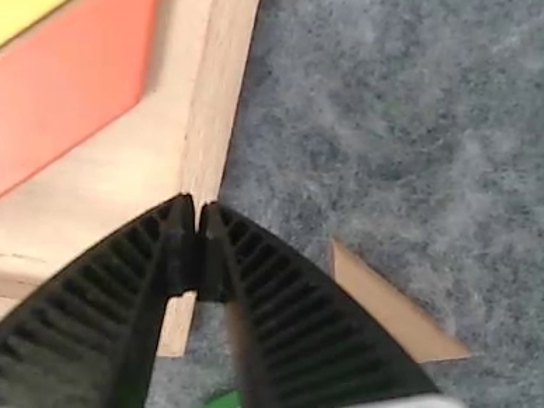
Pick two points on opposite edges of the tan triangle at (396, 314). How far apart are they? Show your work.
True size ~ 4.1 cm
Edge pixels: (329, 256), (448, 359)
Size in pixels = sqrt((448 - 329)**2 + (359 - 256)**2) = 157 px
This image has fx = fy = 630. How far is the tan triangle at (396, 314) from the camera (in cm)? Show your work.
Distance from the camera = focal length * true size / size in pixels = 630 * 4.1 / 157 = 16.5 cm
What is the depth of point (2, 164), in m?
0.151
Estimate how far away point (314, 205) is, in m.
0.163
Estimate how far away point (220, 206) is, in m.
0.131
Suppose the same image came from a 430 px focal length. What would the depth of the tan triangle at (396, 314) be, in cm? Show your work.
Distance from the camera = focal length * true size / size in pixels = 430 * 4.1 / 157 = 11.2 cm
